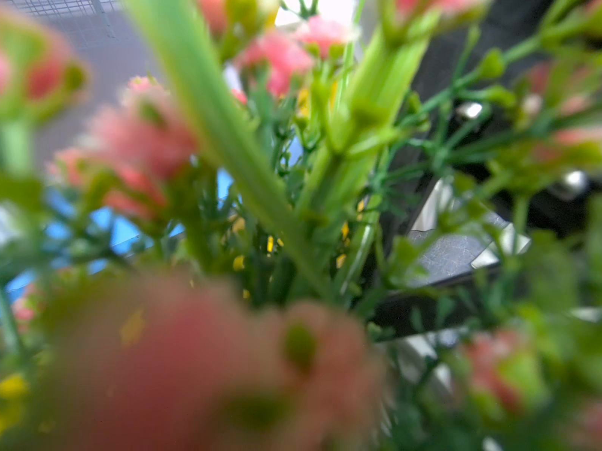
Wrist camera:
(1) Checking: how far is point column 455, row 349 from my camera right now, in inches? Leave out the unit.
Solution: 2.8
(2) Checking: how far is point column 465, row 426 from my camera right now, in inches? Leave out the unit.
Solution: 2.5
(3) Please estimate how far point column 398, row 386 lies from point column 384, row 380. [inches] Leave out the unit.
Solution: 0.5
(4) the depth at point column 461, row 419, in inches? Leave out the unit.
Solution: 2.5
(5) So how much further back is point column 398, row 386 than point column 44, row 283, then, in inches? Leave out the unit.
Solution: 0.8
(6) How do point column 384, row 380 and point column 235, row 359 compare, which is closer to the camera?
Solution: point column 235, row 359
